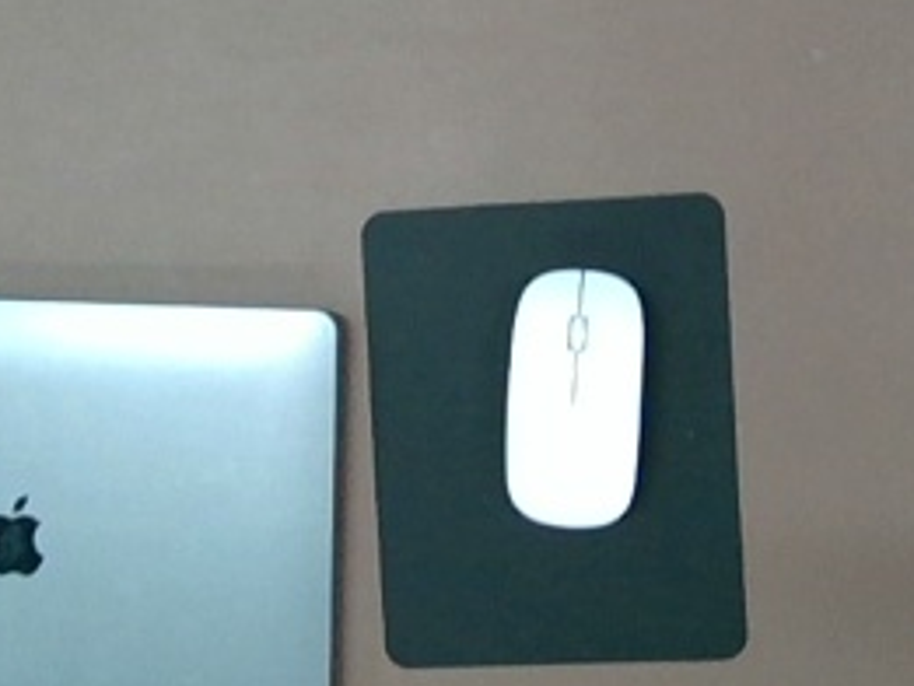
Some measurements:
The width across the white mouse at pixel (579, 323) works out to 57 mm.
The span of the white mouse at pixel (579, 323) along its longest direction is 112 mm.
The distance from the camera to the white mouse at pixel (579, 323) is 595 mm.
